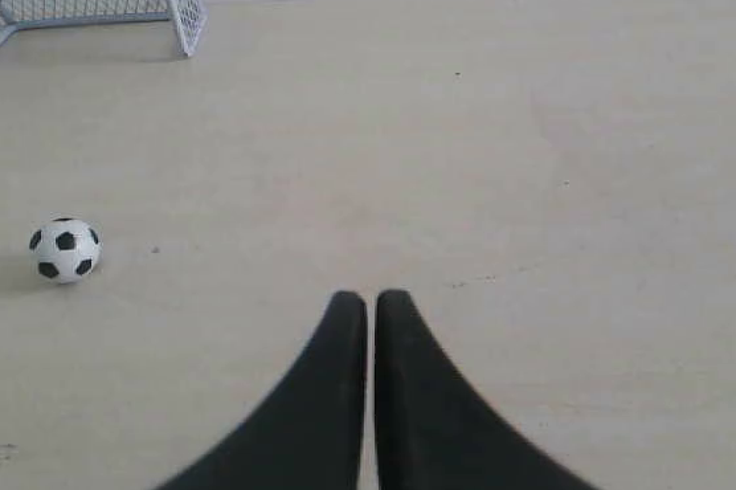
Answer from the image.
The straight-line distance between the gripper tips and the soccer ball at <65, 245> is 281mm.
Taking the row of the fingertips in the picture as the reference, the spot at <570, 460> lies below it.
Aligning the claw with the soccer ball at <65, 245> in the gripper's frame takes 162mm to the left and 91mm down.
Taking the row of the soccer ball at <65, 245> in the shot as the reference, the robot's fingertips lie below it.
